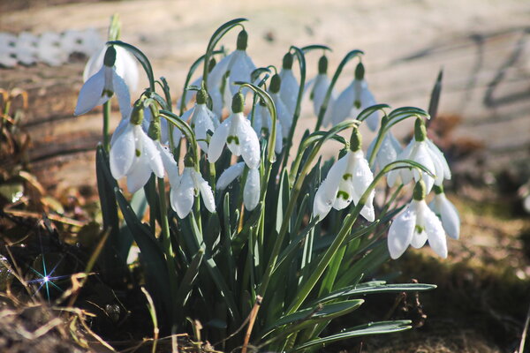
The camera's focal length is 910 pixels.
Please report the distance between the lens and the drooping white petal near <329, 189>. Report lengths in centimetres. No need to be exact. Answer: The depth is 33 cm.
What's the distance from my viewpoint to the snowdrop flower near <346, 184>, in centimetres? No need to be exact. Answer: It's 33 cm away.
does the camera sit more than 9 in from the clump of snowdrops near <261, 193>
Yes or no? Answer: yes
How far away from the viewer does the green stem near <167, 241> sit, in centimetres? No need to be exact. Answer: Estimated at 36 cm.
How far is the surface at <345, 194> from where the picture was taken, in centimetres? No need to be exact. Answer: The camera is 33 cm from the surface at <345, 194>.
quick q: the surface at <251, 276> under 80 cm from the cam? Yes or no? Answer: yes
